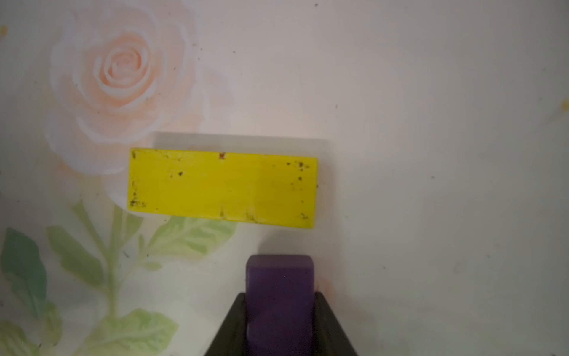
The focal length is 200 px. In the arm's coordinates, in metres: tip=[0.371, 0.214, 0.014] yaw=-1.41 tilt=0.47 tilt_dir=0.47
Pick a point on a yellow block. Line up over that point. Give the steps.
Yellow block: pixel (222, 188)
Where the gripper would land: (280, 298)
Gap right in the picture ~ -0.026 m
Gap up in the picture ~ 0.049 m
Picture right, in the arm's axes = (cos(yaw), sin(yaw)) = (cos(-1.41), sin(-1.41)) = (0.160, -0.987)
Picture up, in the arm's axes = (-sin(yaw), cos(yaw)) = (0.987, 0.160)
Move = gap right * picture right + gap up * picture up = -0.026 * (0.160, -0.987) + 0.049 * (0.987, 0.160) = (0.044, 0.034) m
Goal = tip + move = (0.371, 0.214) + (0.044, 0.034) = (0.415, 0.248) m
Distance to move = sqrt(0.044**2 + 0.034**2) = 0.056 m
Lined up already (within 0.02 m)? 0.056 >= 0.02, so no
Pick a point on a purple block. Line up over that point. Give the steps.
Purple block: pixel (279, 295)
Where the gripper would land: (280, 298)
Gap right in the picture ~ 0.001 m
Gap up in the picture ~ 0.007 m
Picture right, in the arm's axes = (cos(yaw), sin(yaw)) = (cos(-1.41), sin(-1.41)) = (0.160, -0.987)
Picture up, in the arm's axes = (-sin(yaw), cos(yaw)) = (0.987, 0.160)
Move = gap right * picture right + gap up * picture up = 0.001 * (0.160, -0.987) + 0.007 * (0.987, 0.160) = (0.007, 0.000) m
Goal = tip + move = (0.371, 0.214) + (0.007, 0.000) = (0.378, 0.214) m
Distance to move = sqrt(0.007**2 + 0.000**2) = 0.007 m
Lined up already (within 0.02 m)? 0.007 < 0.02, so yes
